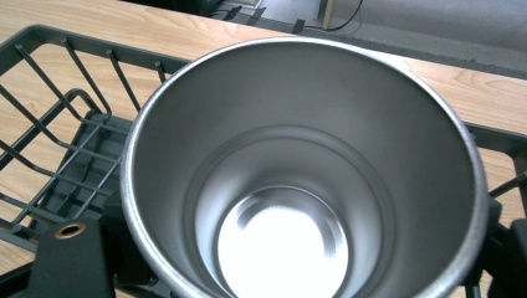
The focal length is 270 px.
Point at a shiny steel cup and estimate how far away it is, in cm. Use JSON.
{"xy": [302, 189], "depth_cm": 10.9}
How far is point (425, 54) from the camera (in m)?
1.340
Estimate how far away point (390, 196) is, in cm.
7.9
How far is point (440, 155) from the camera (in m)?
0.061
